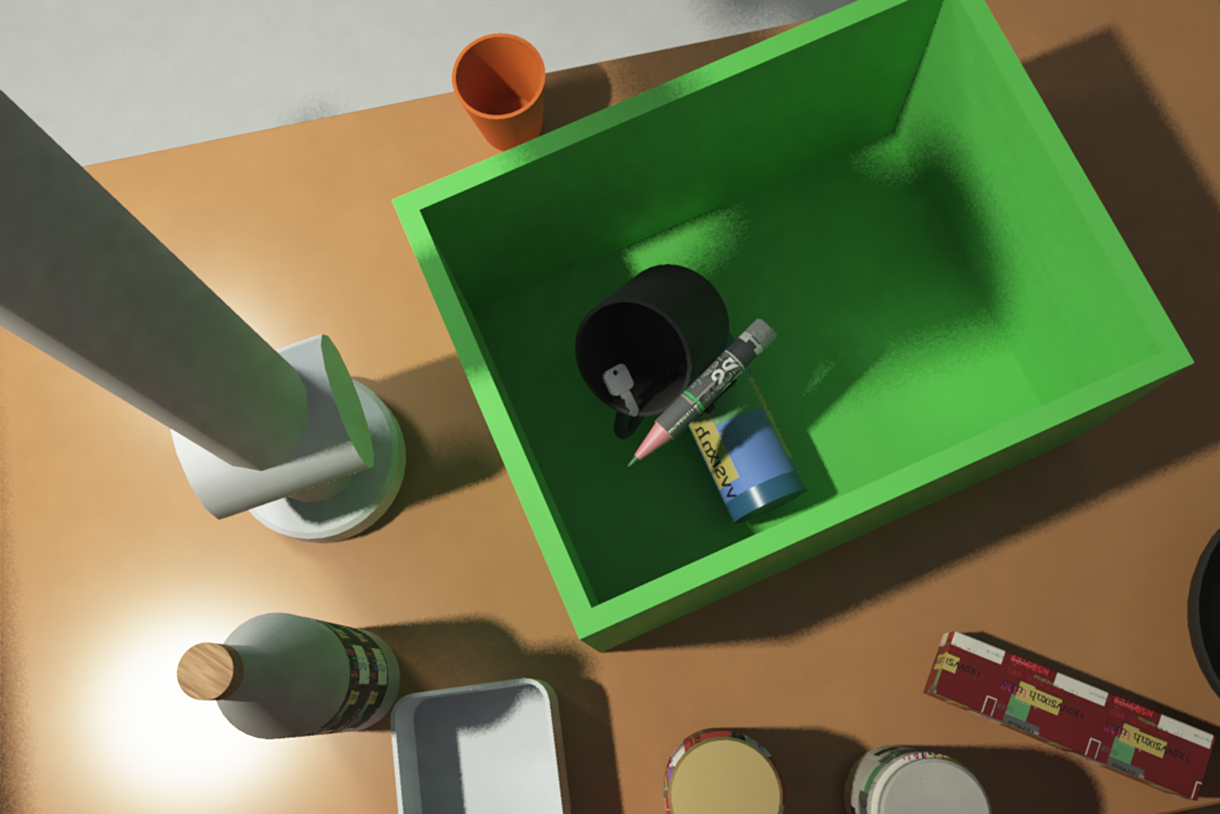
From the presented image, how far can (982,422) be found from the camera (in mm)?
958

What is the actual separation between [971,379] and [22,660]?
2.501ft

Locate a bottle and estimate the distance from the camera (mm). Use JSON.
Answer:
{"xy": [294, 677], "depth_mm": 724}

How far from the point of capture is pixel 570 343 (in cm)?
98.8

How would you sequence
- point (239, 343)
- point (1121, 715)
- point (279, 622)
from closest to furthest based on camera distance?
1. point (239, 343)
2. point (279, 622)
3. point (1121, 715)

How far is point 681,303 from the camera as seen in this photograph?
84.1 centimetres

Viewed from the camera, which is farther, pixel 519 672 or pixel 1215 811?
pixel 1215 811

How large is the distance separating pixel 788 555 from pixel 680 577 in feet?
0.36

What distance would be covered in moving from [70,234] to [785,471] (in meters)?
0.54

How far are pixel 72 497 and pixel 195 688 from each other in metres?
0.40

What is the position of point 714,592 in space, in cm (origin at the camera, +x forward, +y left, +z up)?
(84.0, -7.0, -12.5)

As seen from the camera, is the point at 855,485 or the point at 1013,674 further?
the point at 855,485

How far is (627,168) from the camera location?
33.99 inches

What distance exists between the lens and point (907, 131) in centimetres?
98.4

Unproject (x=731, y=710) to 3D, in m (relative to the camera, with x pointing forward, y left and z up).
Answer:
(0.921, -0.090, -0.225)

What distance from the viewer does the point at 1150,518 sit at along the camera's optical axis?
0.94m

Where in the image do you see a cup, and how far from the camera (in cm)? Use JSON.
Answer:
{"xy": [501, 88], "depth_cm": 102.6}

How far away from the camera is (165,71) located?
1.78 m

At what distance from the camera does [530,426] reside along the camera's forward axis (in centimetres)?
97.5
